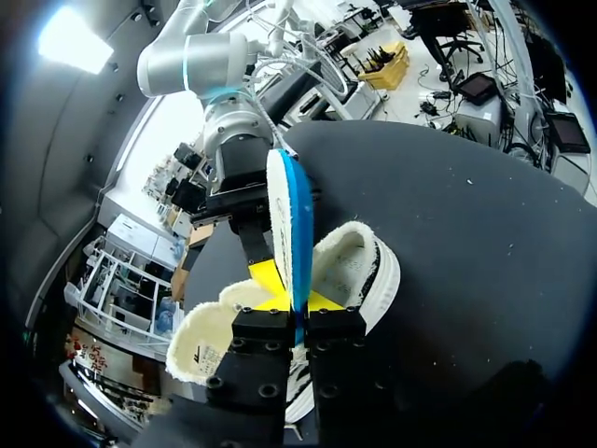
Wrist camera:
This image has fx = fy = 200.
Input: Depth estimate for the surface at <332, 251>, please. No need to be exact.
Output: 16cm
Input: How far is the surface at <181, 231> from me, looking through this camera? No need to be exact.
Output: 338cm
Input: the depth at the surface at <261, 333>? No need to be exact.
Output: 7cm
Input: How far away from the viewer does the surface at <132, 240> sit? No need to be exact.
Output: 281cm
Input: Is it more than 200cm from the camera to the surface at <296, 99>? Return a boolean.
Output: False
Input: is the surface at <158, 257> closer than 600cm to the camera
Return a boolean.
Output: True
